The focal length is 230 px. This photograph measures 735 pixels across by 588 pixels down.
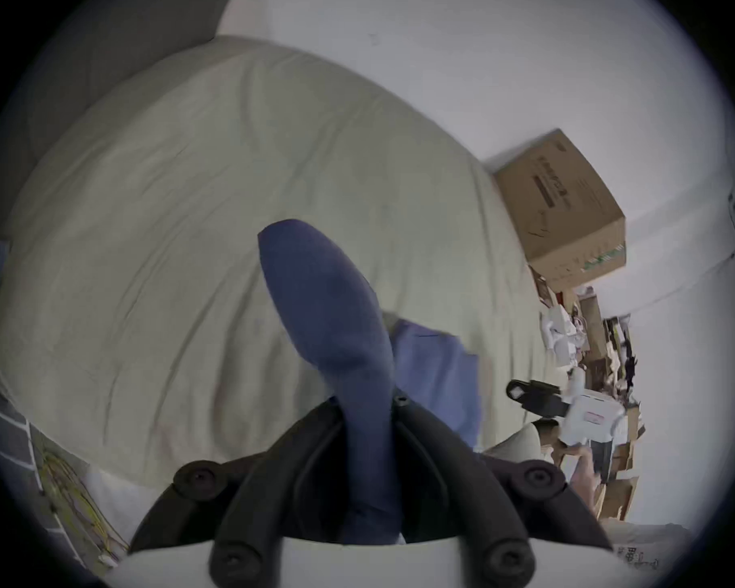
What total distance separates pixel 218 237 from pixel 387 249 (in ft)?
0.795

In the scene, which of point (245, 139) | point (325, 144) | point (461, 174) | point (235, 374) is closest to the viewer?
point (235, 374)

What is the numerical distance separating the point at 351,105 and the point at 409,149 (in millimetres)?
204

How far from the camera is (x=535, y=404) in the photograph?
289 millimetres

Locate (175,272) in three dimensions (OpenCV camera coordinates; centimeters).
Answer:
(-19.9, -2.2, 18.3)

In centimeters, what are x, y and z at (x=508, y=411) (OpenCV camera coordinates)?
(31.5, 26.5, 40.8)

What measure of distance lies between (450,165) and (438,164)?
93mm

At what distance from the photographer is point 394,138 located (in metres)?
0.523

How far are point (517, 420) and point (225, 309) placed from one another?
626mm

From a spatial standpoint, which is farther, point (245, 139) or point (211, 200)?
point (245, 139)

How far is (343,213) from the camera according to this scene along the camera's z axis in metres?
0.330

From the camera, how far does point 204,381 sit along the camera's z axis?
171 mm

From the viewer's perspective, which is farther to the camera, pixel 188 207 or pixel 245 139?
pixel 245 139

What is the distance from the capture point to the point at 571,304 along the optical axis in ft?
3.608

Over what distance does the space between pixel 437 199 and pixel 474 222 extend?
0.532 ft

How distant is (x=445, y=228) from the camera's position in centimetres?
47.8

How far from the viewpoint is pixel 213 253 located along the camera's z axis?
0.695ft

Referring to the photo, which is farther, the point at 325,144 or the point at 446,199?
the point at 446,199

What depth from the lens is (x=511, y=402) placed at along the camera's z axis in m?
0.426

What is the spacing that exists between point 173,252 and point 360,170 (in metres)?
0.338

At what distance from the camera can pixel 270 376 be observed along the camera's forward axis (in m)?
0.208

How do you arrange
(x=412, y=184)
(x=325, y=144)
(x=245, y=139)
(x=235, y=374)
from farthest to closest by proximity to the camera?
(x=412, y=184) > (x=325, y=144) > (x=245, y=139) > (x=235, y=374)

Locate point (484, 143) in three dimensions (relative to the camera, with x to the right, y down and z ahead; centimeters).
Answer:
(59.0, -76.2, 89.5)
